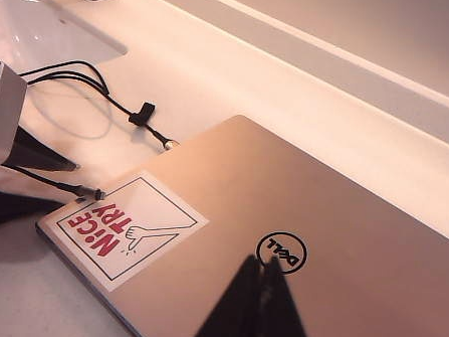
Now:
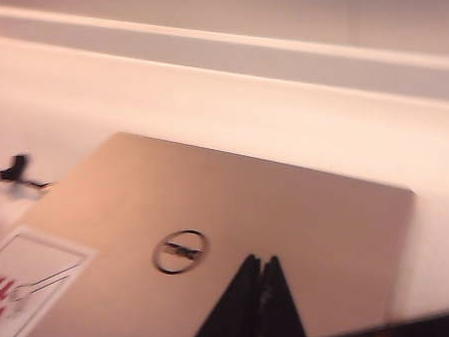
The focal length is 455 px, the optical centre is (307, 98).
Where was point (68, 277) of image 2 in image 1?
[179, 235]
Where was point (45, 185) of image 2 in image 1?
[169, 141]
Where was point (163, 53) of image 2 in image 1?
[291, 55]
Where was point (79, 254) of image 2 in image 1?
[191, 217]
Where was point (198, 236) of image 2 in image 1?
[299, 244]
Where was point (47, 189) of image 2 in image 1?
[170, 145]
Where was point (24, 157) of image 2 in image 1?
[154, 107]
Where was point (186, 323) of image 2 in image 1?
hidden
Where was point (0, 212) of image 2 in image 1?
[123, 150]
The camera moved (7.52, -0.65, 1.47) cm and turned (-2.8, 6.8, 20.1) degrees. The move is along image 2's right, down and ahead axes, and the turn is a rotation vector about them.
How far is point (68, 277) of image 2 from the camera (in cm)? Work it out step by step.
Match in image 1: (179, 235)
Lens distortion: small
Without the rotation = (179, 235) rotated by (2.8, -6.8, -20.1) degrees = (175, 261)
Parallax in x = 175 - 68 = 107 px
Pixels from centre = 175 - 307 = -132 px
Depth = (focal length * move right - pixels from centre * move ahead) / parallax = (455 * 7.52 - (-132) * 1.47) / 107 = (3421.6 - (-194.04)) / 107 = 3615.64 / 107 = 33.8 cm
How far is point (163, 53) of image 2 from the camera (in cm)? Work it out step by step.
Match in image 1: (291, 55)
Lens distortion: small
Without the rotation = (291, 55) rotated by (2.8, -6.8, -20.1) degrees = (219, 50)
Parallax in x = 219 - 163 = 56 px
Pixels from centre = 219 - 307 = -88 px
Depth = (focal length * move right - pixels from centre * move ahead) / parallax = (455 * 7.52 - (-88) * 1.47) / 56 = (3421.6 - (-129.36)) / 56 = 3550.96 / 56 = 63.4 cm
